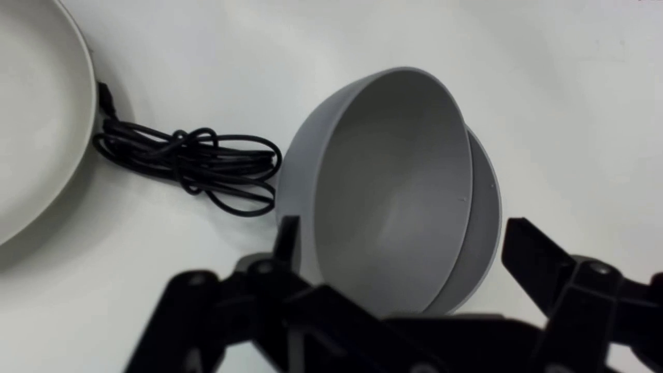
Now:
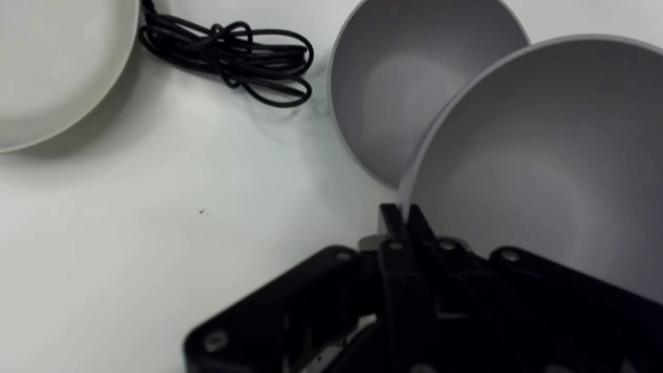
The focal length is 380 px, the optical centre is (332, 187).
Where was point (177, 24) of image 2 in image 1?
[135, 130]
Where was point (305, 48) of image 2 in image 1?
[273, 153]
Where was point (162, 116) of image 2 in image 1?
[114, 224]
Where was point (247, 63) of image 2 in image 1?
[211, 169]
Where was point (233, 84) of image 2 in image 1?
[194, 190]
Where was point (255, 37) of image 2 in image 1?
[220, 142]
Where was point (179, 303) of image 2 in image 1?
out of view
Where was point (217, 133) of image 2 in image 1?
[175, 242]
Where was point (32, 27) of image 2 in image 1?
out of view
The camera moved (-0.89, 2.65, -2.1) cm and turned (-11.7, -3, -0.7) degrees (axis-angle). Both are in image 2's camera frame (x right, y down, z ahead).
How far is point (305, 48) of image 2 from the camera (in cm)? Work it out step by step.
In image 1: (273, 153)
Lens distortion: small
With the camera's turn undone = (273, 153) rotated by (11.7, 3, 0.7) degrees = (292, 72)
Parallax in y = 72 - 48 = 24 px
Pixels from centre = 72 - 187 = -115 px
Depth = (focal length · move down - pixels from centre · move ahead) / parallax = (380 · 2.65 - (-115) · (-2.1)) / 24 = (1007 - 241.5) / 24 = 765.5 / 24 = 31.9 cm
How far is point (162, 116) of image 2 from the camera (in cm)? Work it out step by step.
In image 1: (114, 224)
Lens distortion: small
With the camera's turn undone = (114, 224) rotated by (11.7, 3, 0.7) degrees = (139, 144)
Parallax in y = 144 - 116 = 28 px
Pixels from centre = 144 - 187 = -43 px
Depth = (focal length · move down - pixels from centre · move ahead) / parallax = (380 · 2.65 - (-43) · (-2.1)) / 28 = (1007 - 90.3) / 28 = 916.7 / 28 = 32.7 cm
